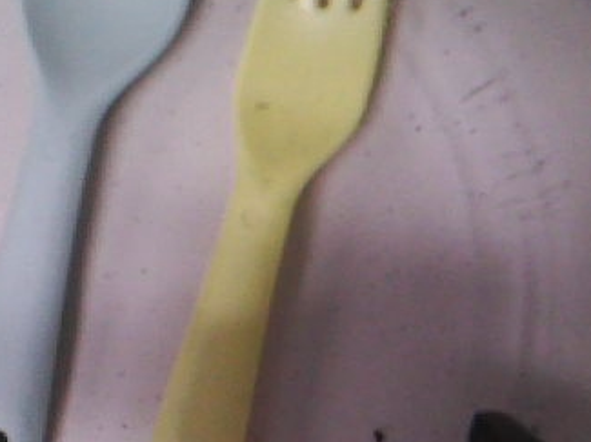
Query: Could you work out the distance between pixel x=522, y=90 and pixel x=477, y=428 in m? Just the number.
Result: 0.070
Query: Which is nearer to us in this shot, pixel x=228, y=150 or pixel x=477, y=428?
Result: pixel x=477, y=428
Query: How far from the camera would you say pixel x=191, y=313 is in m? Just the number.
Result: 0.172
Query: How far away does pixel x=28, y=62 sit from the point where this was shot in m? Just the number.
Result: 0.173
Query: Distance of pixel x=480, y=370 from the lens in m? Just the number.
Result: 0.168
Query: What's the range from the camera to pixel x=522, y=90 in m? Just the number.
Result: 0.161
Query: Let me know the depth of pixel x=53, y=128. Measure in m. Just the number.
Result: 0.165
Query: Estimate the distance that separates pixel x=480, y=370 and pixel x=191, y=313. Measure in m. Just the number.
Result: 0.055
